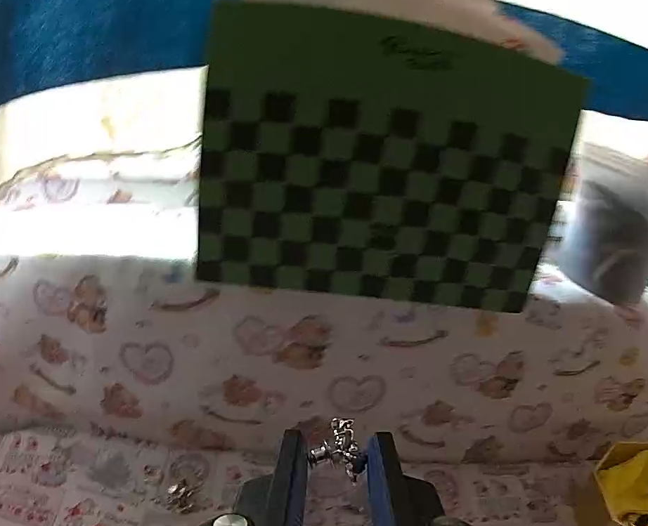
the spot at pixel (355,119) z distance from camera: 17.3 cm
the spot at pixel (95,303) z distance from camera: 22.7 cm
the spot at pixel (428,351) z distance from camera: 24.7 cm
the spot at pixel (490,65) z distance from camera: 16.3 cm
